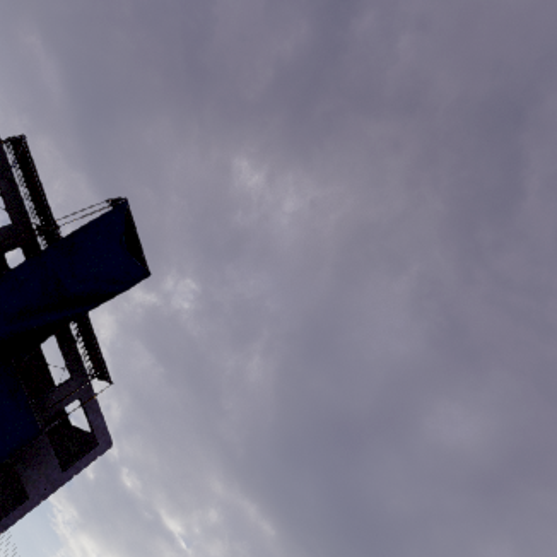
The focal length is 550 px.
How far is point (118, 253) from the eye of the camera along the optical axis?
25.4 meters

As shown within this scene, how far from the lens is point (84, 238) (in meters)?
23.9

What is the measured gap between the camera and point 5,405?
2173cm

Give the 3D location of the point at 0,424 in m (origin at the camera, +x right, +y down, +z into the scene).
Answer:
(-11.25, 5.90, 21.62)

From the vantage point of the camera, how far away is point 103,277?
24850 millimetres

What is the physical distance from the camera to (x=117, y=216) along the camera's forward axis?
25248 millimetres

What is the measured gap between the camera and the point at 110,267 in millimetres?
25090

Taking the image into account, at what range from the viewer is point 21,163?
22.7 m

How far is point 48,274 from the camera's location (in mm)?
22568

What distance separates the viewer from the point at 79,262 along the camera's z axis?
23.7 metres
